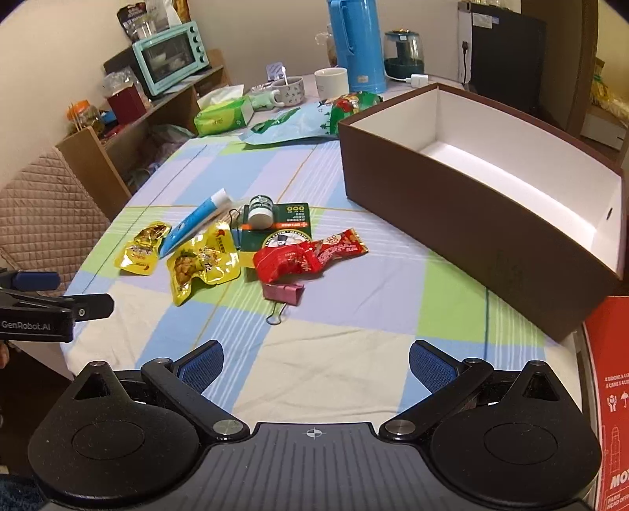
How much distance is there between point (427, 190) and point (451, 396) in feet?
0.827

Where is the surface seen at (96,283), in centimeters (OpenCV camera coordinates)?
(-37.5, 1.9, 40.3)

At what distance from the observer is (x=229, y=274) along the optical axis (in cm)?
35.6

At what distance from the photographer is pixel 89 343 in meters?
0.328

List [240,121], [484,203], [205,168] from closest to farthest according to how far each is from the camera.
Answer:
[484,203], [205,168], [240,121]

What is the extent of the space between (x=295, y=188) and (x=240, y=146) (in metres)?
0.234

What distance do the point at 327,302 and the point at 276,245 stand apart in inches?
4.02

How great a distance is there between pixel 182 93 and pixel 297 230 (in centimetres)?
123.6

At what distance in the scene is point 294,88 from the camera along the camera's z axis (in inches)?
25.63

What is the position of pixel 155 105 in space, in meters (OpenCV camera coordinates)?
(-0.659, -0.692, 0.947)

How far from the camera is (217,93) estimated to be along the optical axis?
0.633 m

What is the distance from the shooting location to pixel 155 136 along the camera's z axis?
4.058ft

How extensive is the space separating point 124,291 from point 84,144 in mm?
794

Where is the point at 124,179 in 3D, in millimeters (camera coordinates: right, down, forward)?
(-878, -430, 1105)

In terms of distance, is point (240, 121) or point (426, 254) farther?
point (240, 121)

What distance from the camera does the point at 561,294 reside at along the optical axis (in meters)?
0.200

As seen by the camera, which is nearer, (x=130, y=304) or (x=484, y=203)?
(x=484, y=203)

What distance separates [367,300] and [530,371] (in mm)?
235

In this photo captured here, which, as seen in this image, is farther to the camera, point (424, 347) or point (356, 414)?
point (356, 414)

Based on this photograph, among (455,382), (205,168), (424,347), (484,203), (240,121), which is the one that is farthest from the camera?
(240,121)

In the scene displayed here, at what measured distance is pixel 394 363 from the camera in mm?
259

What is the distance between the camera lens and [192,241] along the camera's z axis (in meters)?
0.370

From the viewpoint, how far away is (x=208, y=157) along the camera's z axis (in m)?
0.583
